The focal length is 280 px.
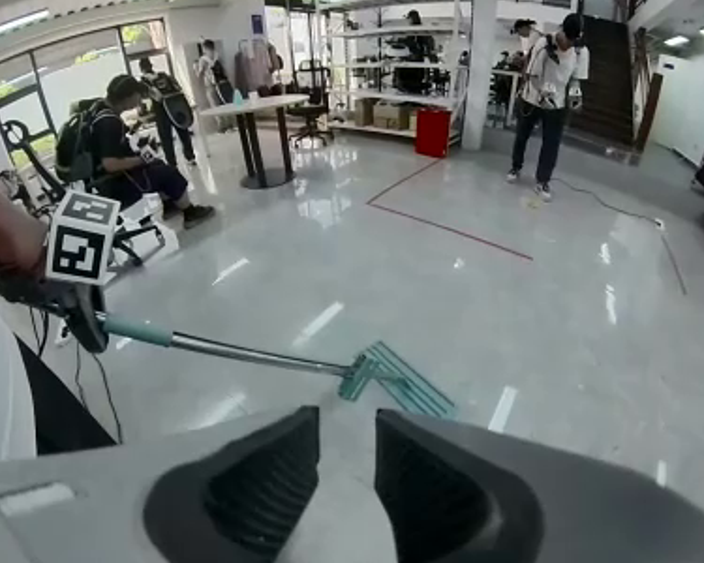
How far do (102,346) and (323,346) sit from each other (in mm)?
798

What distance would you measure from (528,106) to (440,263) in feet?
5.370

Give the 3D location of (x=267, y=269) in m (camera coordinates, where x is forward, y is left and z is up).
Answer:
(1.374, 0.422, 0.061)

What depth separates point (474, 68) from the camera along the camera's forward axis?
2.284 metres

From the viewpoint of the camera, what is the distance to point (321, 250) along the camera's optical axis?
148.4 cm

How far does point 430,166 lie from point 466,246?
1.280 metres

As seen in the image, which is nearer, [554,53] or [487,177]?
[554,53]

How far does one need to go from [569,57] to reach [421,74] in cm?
170.1

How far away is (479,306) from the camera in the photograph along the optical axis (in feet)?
3.792

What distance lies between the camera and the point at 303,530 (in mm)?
582

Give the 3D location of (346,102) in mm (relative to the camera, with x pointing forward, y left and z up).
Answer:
(3203, 64, 2261)

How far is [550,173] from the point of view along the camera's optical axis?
1.903m

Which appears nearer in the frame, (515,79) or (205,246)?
(205,246)

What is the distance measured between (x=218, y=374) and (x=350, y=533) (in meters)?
0.666

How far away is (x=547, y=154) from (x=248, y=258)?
2.274m

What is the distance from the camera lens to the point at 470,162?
8.225 ft

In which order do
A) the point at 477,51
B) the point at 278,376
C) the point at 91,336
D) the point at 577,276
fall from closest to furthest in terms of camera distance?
the point at 91,336
the point at 278,376
the point at 577,276
the point at 477,51

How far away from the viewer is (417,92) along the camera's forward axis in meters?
2.825

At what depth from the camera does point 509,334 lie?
1.041 meters

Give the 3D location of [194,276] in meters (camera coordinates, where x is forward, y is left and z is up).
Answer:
(1.344, 0.815, 0.023)

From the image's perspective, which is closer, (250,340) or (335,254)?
(250,340)

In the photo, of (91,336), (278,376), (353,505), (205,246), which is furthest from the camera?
(205,246)

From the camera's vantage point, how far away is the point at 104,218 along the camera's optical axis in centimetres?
23.2
